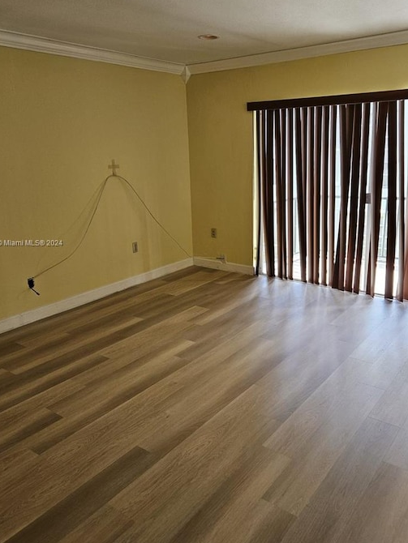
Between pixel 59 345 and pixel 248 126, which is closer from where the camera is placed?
pixel 59 345

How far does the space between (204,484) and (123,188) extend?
10.5ft

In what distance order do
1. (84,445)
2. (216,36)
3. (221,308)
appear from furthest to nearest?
(221,308), (216,36), (84,445)

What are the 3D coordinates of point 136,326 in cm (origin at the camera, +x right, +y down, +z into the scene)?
(-57, 46, 386)

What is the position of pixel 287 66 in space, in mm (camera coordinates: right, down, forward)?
(831, -2038, 4327)

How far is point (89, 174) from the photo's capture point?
167 inches

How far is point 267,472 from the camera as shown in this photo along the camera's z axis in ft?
7.06

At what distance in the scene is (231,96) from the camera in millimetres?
4776

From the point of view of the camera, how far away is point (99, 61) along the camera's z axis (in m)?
4.12

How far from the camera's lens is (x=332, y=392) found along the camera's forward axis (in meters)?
2.75

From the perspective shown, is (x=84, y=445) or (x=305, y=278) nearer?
(x=84, y=445)

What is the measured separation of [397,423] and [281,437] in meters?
0.64

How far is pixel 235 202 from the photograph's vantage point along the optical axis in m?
5.06

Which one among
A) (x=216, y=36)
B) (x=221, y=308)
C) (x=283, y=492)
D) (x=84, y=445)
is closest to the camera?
(x=283, y=492)

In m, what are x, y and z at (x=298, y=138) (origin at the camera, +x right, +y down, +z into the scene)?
(0.95, -1.34, 4.41)

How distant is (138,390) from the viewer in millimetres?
2886

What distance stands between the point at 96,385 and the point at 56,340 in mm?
856

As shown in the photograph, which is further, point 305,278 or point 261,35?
point 305,278

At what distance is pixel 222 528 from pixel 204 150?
4107mm

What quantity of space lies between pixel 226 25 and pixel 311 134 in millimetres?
1496

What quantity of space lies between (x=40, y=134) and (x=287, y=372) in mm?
2789

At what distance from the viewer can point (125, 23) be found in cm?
311

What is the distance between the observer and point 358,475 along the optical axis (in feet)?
6.90
